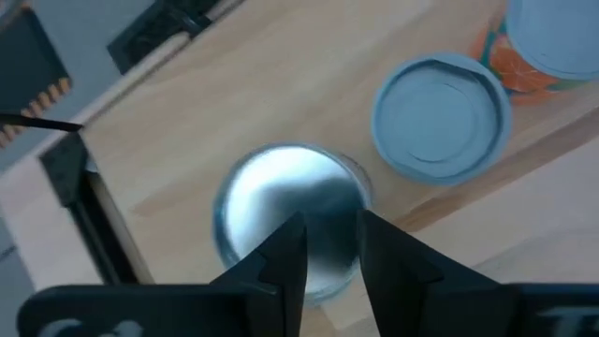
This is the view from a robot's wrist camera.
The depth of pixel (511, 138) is 19.3 centimetres.
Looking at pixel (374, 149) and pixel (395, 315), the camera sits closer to pixel (395, 315).
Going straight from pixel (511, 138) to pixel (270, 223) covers 16.8 centimetres.
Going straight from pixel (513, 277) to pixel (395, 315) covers 21.7 centimetres.
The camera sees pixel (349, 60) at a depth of 21.7 centimetres.
